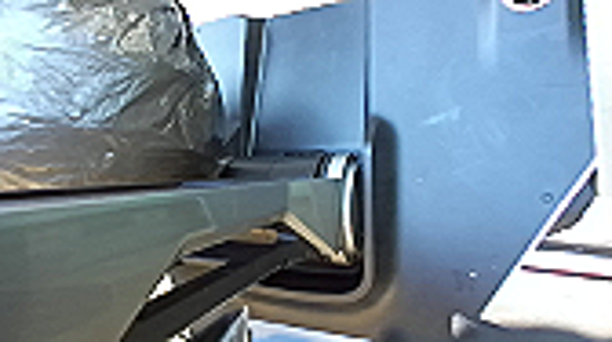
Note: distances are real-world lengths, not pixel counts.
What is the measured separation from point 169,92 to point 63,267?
0.208m

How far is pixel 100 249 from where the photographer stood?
0.129m

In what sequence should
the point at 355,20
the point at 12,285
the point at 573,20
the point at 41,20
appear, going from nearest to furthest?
the point at 12,285 → the point at 41,20 → the point at 573,20 → the point at 355,20

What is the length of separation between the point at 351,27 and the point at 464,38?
6.41 inches

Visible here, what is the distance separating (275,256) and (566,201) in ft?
0.935

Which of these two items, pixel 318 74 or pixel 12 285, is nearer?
pixel 12 285

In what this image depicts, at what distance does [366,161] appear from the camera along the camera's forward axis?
1.205 feet

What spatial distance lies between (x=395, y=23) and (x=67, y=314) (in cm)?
43.2

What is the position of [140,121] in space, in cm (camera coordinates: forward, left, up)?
(27.9, 14.0, 4.2)

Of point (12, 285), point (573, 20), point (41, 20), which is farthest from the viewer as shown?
point (573, 20)

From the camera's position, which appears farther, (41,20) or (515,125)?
(515,125)

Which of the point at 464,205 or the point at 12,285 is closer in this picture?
the point at 12,285

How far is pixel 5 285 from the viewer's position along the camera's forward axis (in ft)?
0.332

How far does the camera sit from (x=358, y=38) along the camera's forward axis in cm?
46.7

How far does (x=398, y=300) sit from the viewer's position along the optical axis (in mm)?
369

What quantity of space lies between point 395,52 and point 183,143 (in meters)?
0.278

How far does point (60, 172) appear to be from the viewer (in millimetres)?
257

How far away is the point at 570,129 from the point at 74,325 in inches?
16.68

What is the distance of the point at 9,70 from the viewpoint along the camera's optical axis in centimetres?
23.6

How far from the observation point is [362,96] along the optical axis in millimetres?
435

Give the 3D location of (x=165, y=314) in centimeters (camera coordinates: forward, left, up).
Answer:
(16.7, 7.1, -7.4)

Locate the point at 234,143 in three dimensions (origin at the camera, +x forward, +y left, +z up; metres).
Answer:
(0.491, 0.105, 0.041)

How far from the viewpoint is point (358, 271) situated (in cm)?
37.4
